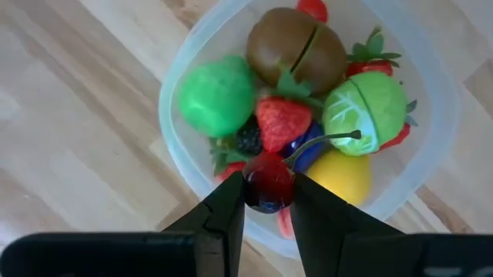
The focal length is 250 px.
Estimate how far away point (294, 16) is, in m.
0.150
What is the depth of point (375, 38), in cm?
16.2
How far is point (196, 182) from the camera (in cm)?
19.8
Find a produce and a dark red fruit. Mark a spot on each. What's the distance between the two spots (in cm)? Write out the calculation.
Produce: pixel (216, 96), depth ~ 14.6 cm
Dark red fruit: pixel (269, 176), depth ~ 9.3 cm
Difference in the image plane ~ 4.7 cm
Depth difference = 14.6 - 9.3 = 5.3 cm
Total distance = sqrt(difference in the image plane**2 + depth difference**2) = sqrt(4.7**2 + 5.3**2) = 7.1 cm
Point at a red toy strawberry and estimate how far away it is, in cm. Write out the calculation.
Pixel: (283, 115)
Opposite edges: (259, 127), (310, 116)
Span in the image = sqrt((310 - 259)**2 + (127 - 116)**2) = 52 px
True span ~ 3.3 cm
Depth = focal length * true span / span in the image = 250 * 3.3 / 52 = 15.9 cm
